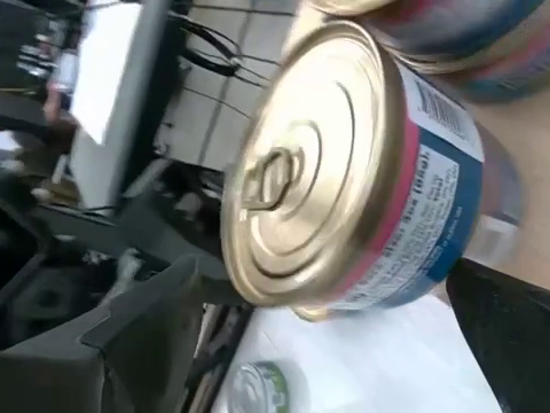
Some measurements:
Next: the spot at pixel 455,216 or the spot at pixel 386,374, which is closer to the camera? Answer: spot at pixel 455,216
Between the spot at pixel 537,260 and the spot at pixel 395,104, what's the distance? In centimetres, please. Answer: 9.1
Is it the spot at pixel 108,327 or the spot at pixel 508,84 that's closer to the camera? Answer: spot at pixel 108,327
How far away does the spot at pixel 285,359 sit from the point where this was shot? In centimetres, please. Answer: 44.1
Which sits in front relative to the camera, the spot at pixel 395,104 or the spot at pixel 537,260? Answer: spot at pixel 395,104
